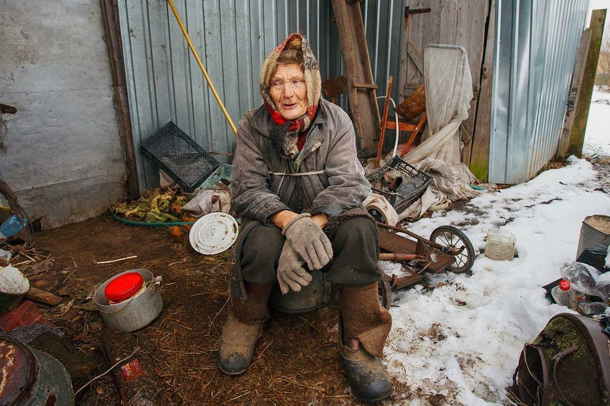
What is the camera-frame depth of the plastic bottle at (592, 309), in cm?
210.9
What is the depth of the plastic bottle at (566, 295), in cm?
235.2
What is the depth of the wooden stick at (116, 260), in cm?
351.3
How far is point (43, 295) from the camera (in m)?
2.787
